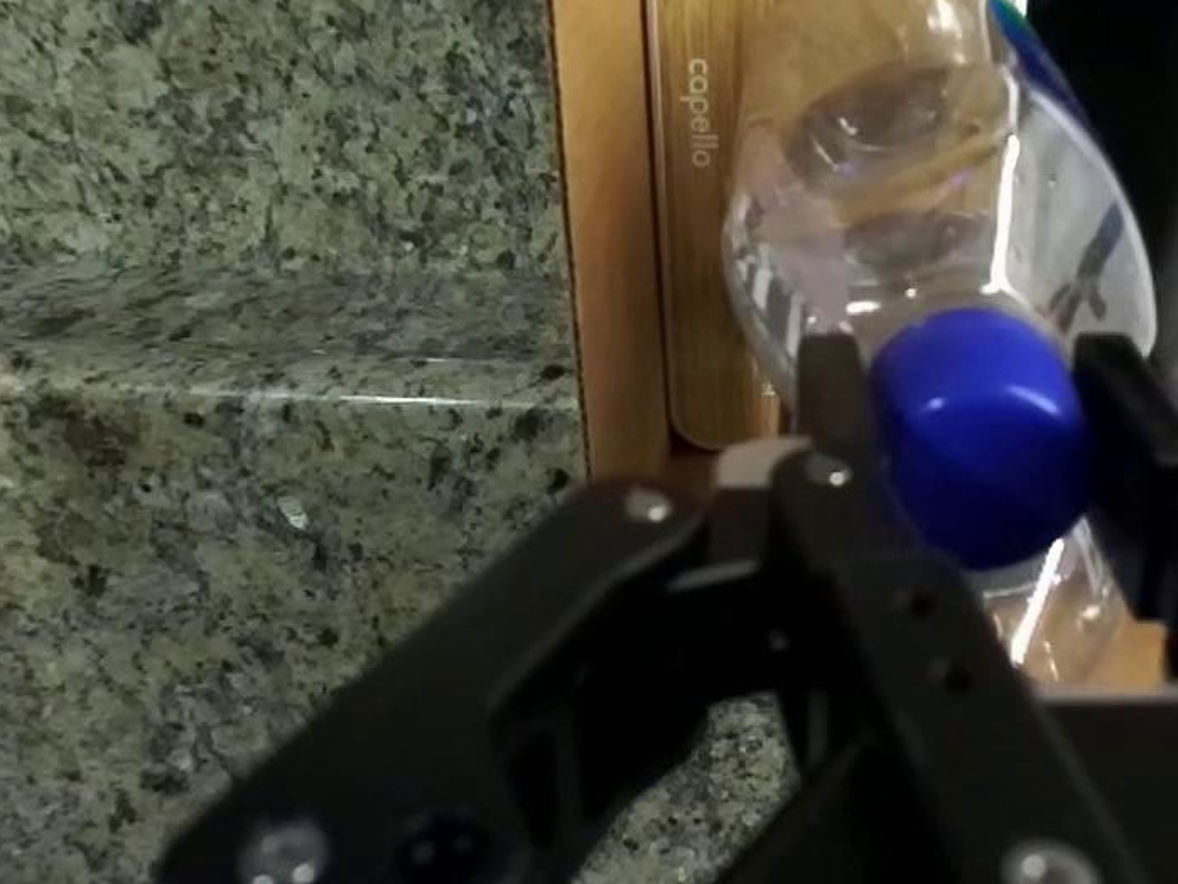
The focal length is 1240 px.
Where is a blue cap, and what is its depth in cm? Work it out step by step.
Position in the image: (974, 390)
Edge pixels: (955, 308), (1012, 562)
Span in the image = √((1012 - 955)² + (562 - 308)²) = 260 px
Actual span ≈ 3.4 cm
Distance from the camera = focal length · actual span / span in the image = 1240 · 3.4 / 260 = 16.2 cm
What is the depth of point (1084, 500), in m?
0.157
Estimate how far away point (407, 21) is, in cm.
49.2
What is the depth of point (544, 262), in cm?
53.4
